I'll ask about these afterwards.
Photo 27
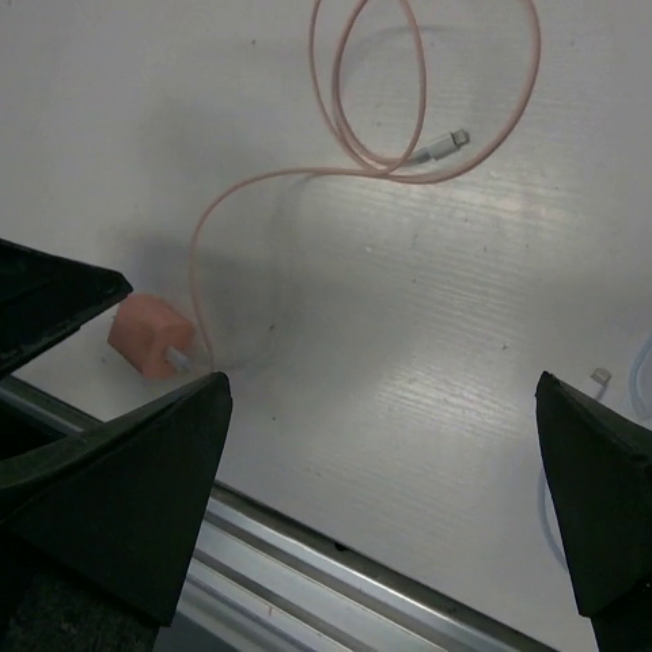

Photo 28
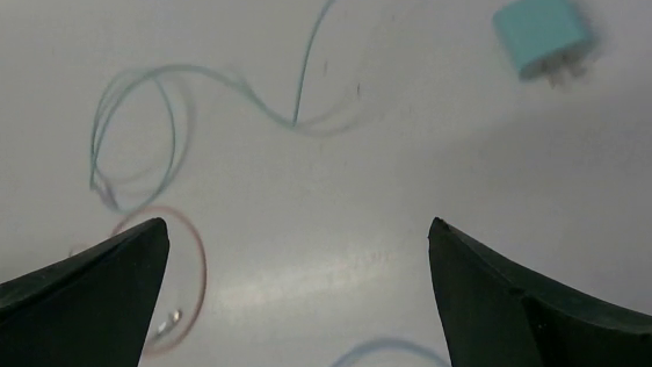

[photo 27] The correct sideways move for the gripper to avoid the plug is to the right.
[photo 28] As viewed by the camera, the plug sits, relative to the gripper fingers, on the right.
